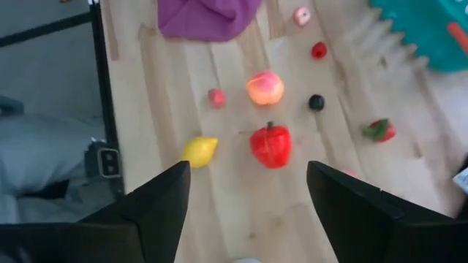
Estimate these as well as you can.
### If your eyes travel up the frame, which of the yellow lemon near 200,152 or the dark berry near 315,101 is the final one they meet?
the dark berry

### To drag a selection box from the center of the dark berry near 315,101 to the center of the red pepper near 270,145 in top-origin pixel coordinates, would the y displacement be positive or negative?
positive

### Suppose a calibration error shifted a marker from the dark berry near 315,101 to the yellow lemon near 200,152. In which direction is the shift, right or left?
left

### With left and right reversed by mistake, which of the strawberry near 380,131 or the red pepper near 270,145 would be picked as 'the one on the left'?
the strawberry

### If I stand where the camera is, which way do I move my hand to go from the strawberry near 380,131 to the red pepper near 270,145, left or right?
left

